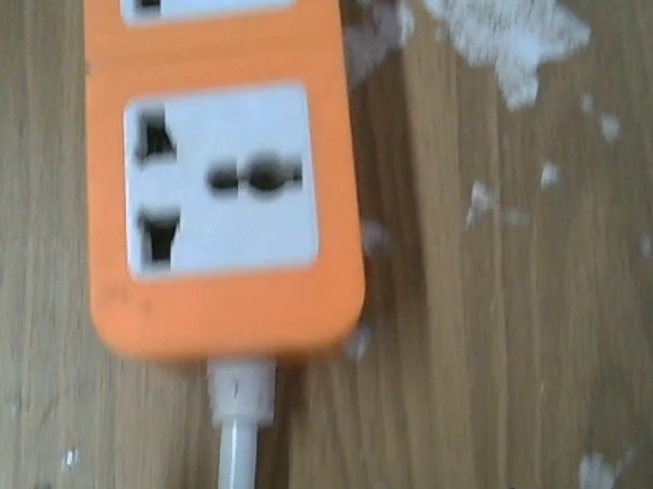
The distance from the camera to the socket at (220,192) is 0.105 meters.
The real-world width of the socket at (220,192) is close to 0.031 meters.
